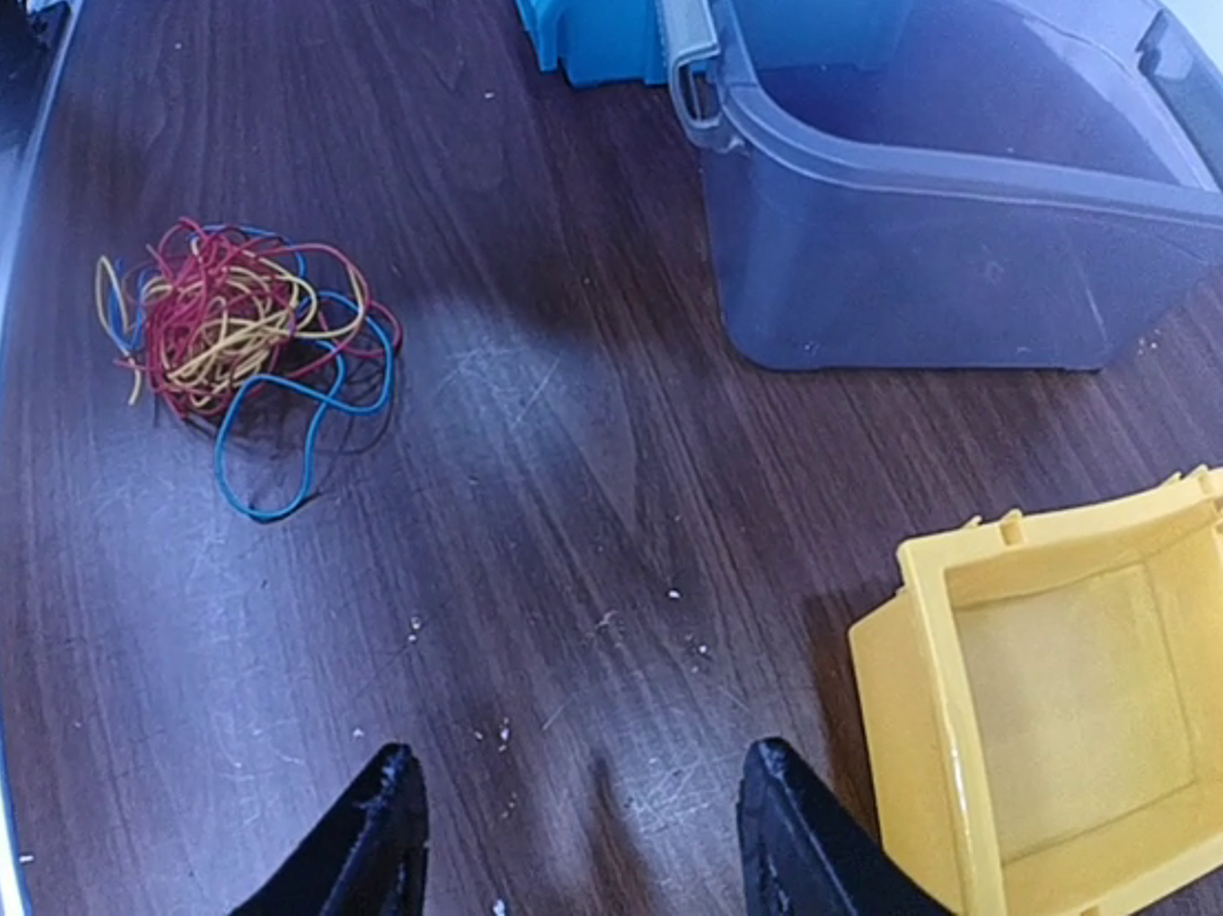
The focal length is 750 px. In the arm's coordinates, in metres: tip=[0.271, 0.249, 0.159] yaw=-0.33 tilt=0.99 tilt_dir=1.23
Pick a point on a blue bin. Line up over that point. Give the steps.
Blue bin: at (578, 9)
Going straight down, the gripper lands at: (578, 801)
Offset right in the picture ≈ 0.005 m
Offset up in the picture ≈ 0.340 m
Picture right, in the arm's axes = (cos(yaw), sin(yaw)) = (cos(-0.33), sin(-0.33)) = (0.946, -0.324)
Picture up, in the arm's axes = (-sin(yaw), cos(yaw)) = (0.324, 0.946)
Move = offset right × picture right + offset up × picture up = 0.005 × (0.946, -0.324) + 0.340 × (0.324, 0.946) = (0.115, 0.320) m
New position = tip + move = (0.271, 0.249) + (0.115, 0.320) = (0.386, 0.569) m
Distance to move = √(0.115² + 0.320²) = 0.340 m
Lined up to begin with (within 0.02 m)? 0.340 ≥ 0.02, so no
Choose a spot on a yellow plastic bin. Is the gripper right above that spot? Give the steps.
Yellow plastic bin: at (1060, 678)
Going straight down, the gripper lands at: (578, 801)
Offset right in the picture ≈ 0.182 m
Offset up in the picture ≈ 0.023 m
Picture right, in the arm's axes = (cos(yaw), sin(yaw)) = (cos(-0.33), sin(-0.33)) = (0.946, -0.324)
Picture up, in the arm's axes = (-sin(yaw), cos(yaw)) = (0.324, 0.946)
Move = offset right × picture right + offset up × picture up = 0.182 × (0.946, -0.324) + 0.023 × (0.324, 0.946) = (0.180, -0.037) m
New position = tip + move = (0.271, 0.249) + (0.180, -0.037) = (0.451, 0.212) m
Distance to move = √(0.180² + (-0.037)²) = 0.184 m
Lined up (within 0.02 m)? 0.184 ≥ 0.02, so no
